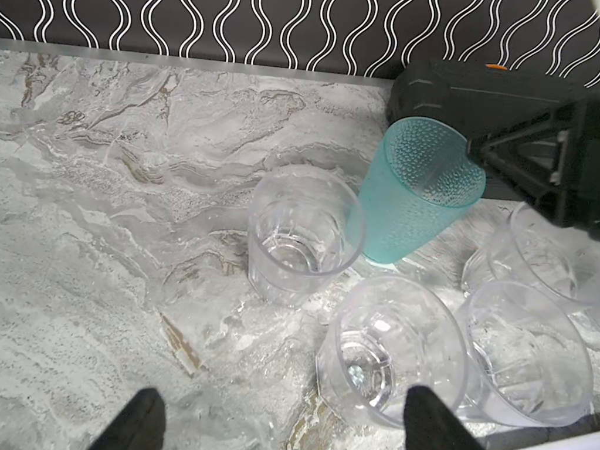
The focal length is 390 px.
* **the tall blue tumbler grip opening:** 0.094 m
* **camera-to-tall blue tumbler distance:** 0.295 m
